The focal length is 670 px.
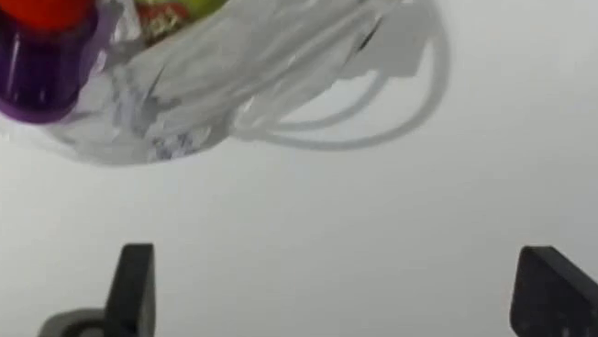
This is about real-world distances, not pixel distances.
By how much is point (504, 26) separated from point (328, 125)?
0.347ft

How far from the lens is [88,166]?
42.3 centimetres

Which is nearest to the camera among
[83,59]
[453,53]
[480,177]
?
[83,59]

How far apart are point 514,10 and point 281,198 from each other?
18.5cm

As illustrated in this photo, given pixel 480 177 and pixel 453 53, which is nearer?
pixel 453 53

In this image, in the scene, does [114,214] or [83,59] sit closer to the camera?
[83,59]

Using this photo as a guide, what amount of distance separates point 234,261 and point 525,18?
0.270m

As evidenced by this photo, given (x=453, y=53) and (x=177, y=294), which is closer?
(x=453, y=53)

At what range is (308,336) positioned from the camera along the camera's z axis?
0.594m

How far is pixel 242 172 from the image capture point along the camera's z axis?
425mm

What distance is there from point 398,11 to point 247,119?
9.6cm

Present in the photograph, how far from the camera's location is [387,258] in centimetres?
49.6

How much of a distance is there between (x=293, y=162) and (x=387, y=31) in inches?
4.32

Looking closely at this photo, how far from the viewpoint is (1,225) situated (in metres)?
0.478

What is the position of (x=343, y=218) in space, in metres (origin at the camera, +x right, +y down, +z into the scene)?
(0.029, 0.033, 0.458)

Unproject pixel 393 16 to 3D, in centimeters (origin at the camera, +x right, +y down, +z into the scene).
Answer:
(4.4, -7.3, 33.3)

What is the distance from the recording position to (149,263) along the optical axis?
142 millimetres

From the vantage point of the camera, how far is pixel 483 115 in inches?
15.04

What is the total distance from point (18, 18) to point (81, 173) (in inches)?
6.58

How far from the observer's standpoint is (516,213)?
44.9 cm

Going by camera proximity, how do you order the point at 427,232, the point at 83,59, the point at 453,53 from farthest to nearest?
the point at 427,232 → the point at 453,53 → the point at 83,59

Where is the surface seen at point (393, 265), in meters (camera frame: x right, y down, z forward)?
(0.067, 0.071, 0.502)

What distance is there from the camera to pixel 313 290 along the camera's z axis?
534mm
